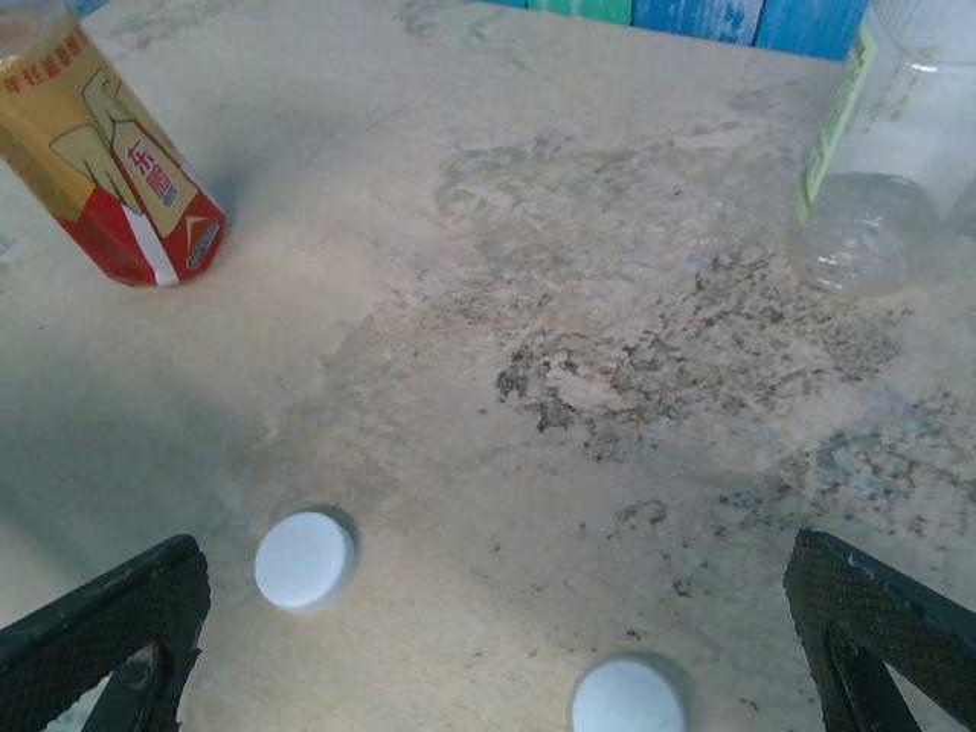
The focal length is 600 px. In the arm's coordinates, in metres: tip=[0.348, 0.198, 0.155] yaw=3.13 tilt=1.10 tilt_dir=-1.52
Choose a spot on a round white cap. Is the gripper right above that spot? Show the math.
Round white cap: pixel (621, 697)
Where the gripper would land: (547, 684)
Error right in the image ≈ 0.025 m
Error up in the image ≈ -0.006 m
Image right, in the arm's axes = (cos(yaw), sin(yaw)) = (cos(3.13), sin(3.13)) = (-1.000, 0.012)
Image up, in the arm's axes = (-sin(yaw), cos(yaw)) = (-0.012, -1.000)
Move = error right × image right + error up × image up = 0.025 × (-1.000, 0.012) + (-0.006) × (-0.012, -1.000) = (-0.025, 0.006) m
Target = tip + move = (0.348, 0.198) + (-0.025, 0.006) = (0.323, 0.204) m
Length of the move = √((-0.025)² + 0.006²) = 0.026 m
Lined up (within 0.02 m)? 0.026 ≥ 0.02, so no
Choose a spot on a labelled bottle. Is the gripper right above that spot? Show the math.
Labelled bottle: pixel (80, 138)
Where the gripper would land: (547, 684)
Error right in the image ≈ -0.201 m
Error up in the image ≈ 0.215 m
Image right, in the arm's axes = (cos(yaw), sin(yaw)) = (cos(3.13), sin(3.13)) = (-1.000, 0.012)
Image up, in the arm's axes = (-sin(yaw), cos(yaw)) = (-0.012, -1.000)
Move = error right × image right + error up × image up = -0.201 × (-1.000, 0.012) + 0.215 × (-0.012, -1.000) = (0.198, -0.217) m
Target = tip + move = (0.348, 0.198) + (0.198, -0.217) = (0.546, -0.019) m
Length of the move = √(0.198² + (-0.217)²) = 0.294 m
Lined up (within 0.02 m)? 0.294 ≥ 0.02, so no
